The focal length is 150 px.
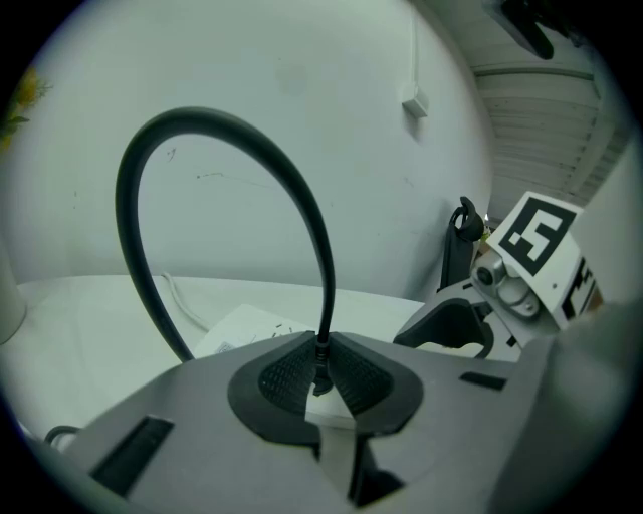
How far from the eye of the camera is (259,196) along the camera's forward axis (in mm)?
261

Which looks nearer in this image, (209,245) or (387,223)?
(209,245)

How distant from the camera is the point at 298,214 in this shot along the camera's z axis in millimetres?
308

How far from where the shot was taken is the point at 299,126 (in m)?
0.241

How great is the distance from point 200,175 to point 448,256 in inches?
29.23

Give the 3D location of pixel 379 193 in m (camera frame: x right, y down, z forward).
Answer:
(0.157, -0.176, 0.382)

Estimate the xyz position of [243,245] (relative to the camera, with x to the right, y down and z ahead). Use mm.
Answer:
(-154, -23, 278)

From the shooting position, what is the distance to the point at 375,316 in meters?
0.278

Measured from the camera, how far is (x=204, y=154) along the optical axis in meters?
0.190

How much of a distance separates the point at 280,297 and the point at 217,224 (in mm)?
180

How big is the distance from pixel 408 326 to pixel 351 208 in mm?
290

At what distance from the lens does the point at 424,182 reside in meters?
0.459

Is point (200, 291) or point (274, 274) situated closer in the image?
point (200, 291)

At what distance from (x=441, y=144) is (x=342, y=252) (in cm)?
63.5

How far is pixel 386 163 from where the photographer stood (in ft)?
1.173

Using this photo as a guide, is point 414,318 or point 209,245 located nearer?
point 414,318

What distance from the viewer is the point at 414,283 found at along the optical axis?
0.674m

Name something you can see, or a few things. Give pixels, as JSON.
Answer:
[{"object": "black cord", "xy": [191, 124]}]
